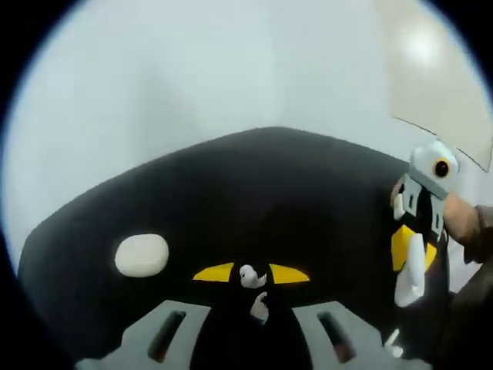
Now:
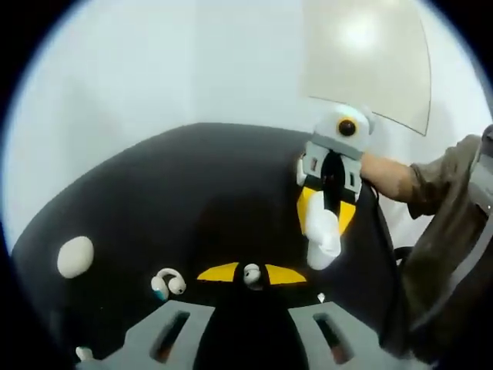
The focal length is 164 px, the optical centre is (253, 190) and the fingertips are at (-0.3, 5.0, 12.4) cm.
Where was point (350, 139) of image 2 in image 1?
[442, 180]
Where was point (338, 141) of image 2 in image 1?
[432, 180]
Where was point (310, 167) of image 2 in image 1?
[408, 204]
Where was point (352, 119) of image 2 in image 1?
[447, 160]
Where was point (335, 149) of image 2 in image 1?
[428, 187]
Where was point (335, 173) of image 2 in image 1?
[424, 212]
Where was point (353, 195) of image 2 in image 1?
[436, 237]
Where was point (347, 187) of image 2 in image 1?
[433, 229]
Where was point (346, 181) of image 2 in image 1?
[433, 222]
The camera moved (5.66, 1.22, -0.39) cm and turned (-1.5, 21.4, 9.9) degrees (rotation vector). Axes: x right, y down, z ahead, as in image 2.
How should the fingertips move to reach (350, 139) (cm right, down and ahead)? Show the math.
Same point in image 1: (442, 180)
Lens distortion: too large to triangulate
Depth by eye ~ 17.8 cm
Right of the camera ~ 12.6 cm
Down from the camera ~ -6.5 cm
From the fingertips = (right, down, depth) - fingertips = (12.6, -6.5, 17.8) - (-0.3, 5.0, 12.4) = (12.9, -11.5, 5.4) cm
Between the fingers? no
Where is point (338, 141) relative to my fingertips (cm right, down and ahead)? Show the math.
Same point in image 1: (432, 180)
Lens distortion: too large to triangulate
Depth by eye ~ 18.8 cm
Right of the camera ~ 11.2 cm
Down from the camera ~ -6.4 cm
From the fingertips = (right, down, depth) - fingertips = (11.2, -6.4, 18.8) - (-0.3, 5.0, 12.4) = (11.5, -11.4, 6.4) cm
Between the fingers? no
